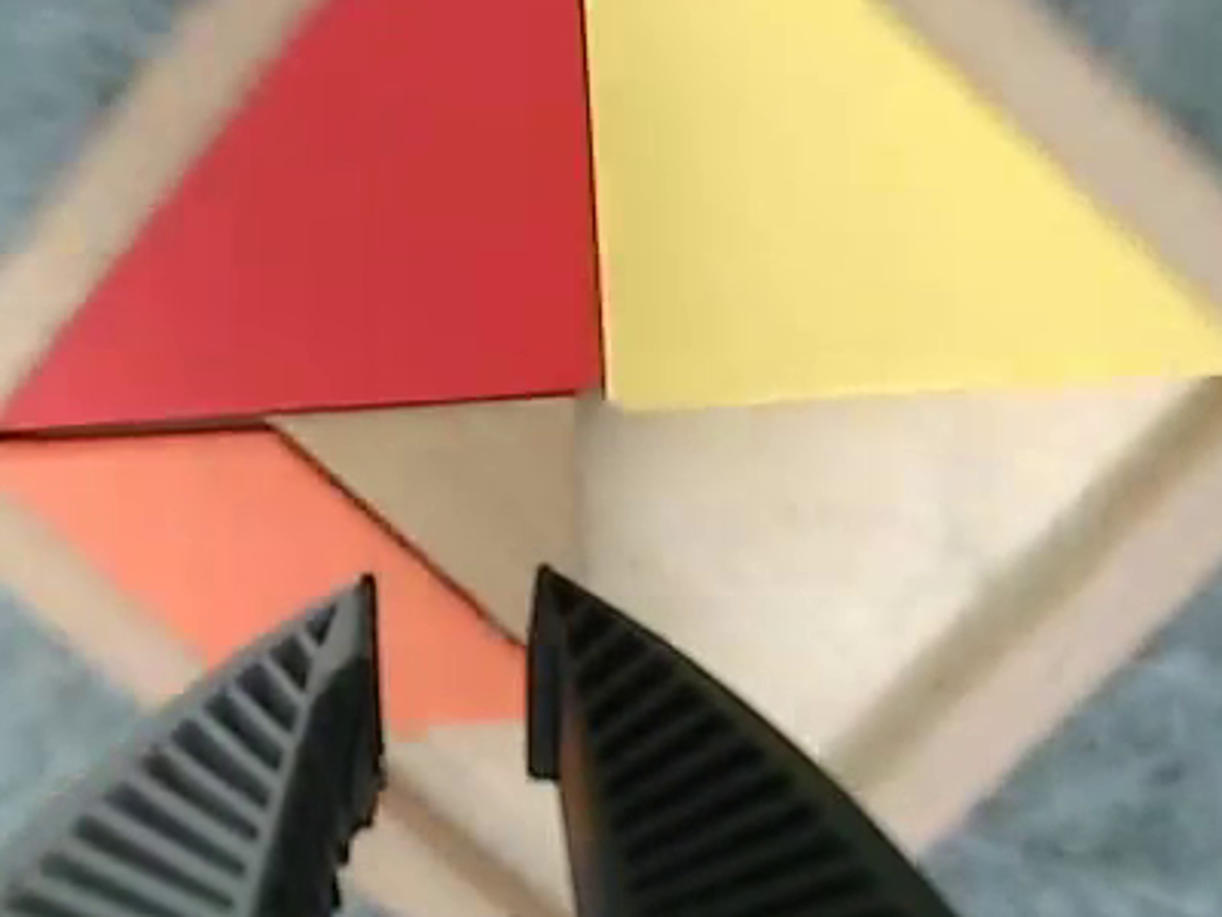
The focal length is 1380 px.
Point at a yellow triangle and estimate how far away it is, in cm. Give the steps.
Location: (826, 221)
Edges: (607, 383), (921, 44)
Span in pixels = √((921 - 607)² + (383 - 44)²) = 462 px
Real span ≈ 4.7 cm
Distance from the camera = focal length · real span / span in pixels = 1380 · 4.7 / 462 = 14.0 cm
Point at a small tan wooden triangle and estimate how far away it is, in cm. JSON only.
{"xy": [475, 481], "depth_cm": 15.5}
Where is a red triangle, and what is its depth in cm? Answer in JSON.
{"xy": [374, 243], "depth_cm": 14.9}
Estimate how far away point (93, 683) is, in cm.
17.2
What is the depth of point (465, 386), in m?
0.151
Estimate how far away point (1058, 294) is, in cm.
14.6
